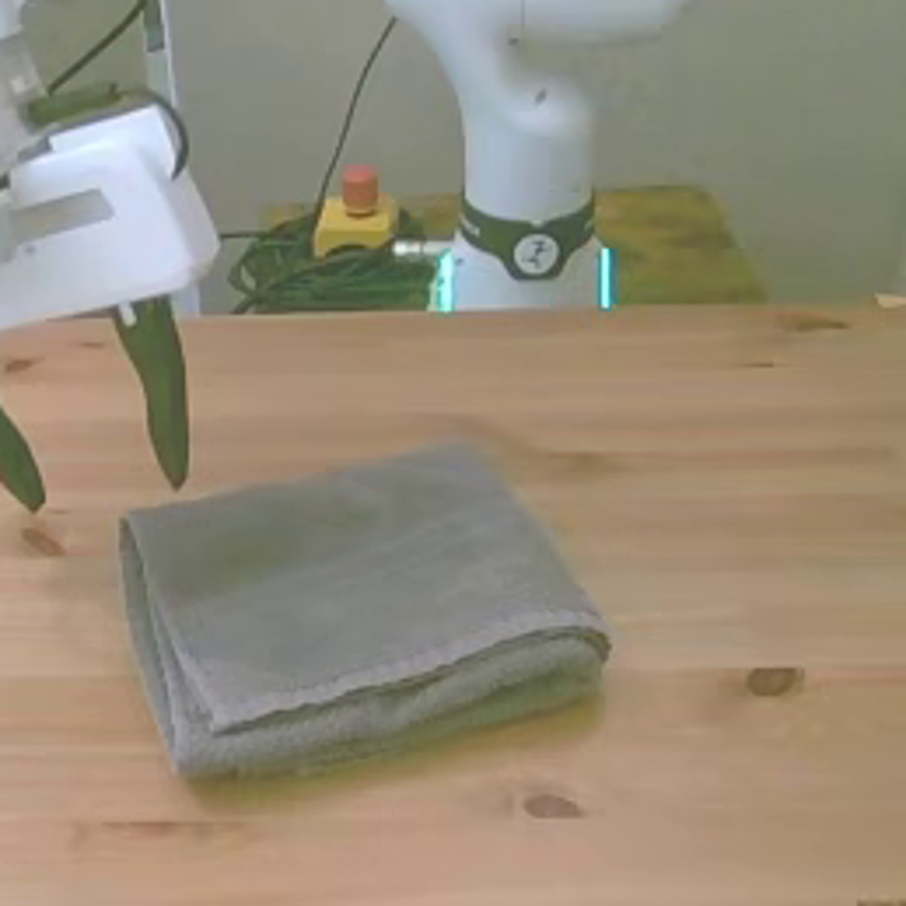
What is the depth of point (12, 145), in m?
0.606
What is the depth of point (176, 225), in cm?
60.5
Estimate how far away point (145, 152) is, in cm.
59.9
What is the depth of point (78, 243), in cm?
62.1
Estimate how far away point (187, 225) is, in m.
0.613
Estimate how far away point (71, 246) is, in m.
0.623
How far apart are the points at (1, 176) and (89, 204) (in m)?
0.043
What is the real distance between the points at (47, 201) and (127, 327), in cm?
6.8
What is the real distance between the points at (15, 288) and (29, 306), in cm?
1.0
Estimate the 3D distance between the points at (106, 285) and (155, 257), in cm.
3.0
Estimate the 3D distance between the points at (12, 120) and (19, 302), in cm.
8.7
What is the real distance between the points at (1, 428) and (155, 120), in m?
0.190
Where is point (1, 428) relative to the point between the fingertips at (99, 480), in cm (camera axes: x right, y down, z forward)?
-4.9, -2.7, -0.3
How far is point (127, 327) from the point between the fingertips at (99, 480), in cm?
9.8
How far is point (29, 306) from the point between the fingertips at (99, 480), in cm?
10.4
